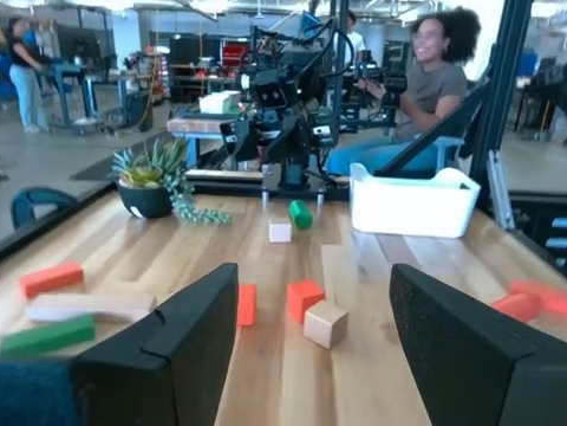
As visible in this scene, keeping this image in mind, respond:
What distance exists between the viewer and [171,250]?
54.1 centimetres

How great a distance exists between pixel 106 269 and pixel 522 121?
4856 mm

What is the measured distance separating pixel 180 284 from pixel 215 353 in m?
0.397

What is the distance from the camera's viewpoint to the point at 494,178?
70.5cm

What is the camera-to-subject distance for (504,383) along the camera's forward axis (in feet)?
0.199

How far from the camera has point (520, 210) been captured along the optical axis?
2.491 ft

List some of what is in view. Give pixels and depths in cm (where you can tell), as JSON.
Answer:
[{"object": "red cube", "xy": [304, 299], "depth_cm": 38.6}, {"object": "tan cube", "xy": [325, 322], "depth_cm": 35.4}, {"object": "person", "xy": [434, 71]}]

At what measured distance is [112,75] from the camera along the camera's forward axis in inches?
169.68

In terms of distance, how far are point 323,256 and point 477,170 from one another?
40.1 cm

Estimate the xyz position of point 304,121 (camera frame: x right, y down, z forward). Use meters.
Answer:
(0.029, -0.127, 0.532)

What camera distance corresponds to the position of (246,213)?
0.686 metres

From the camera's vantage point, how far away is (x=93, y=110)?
4.608 m

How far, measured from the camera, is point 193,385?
0.222 ft

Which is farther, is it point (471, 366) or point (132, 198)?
point (132, 198)

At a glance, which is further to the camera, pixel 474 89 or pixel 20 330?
pixel 474 89

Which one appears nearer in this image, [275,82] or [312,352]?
[312,352]

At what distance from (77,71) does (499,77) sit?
4596 millimetres

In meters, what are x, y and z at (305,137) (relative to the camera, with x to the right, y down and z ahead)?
(0.031, -0.106, 0.543)
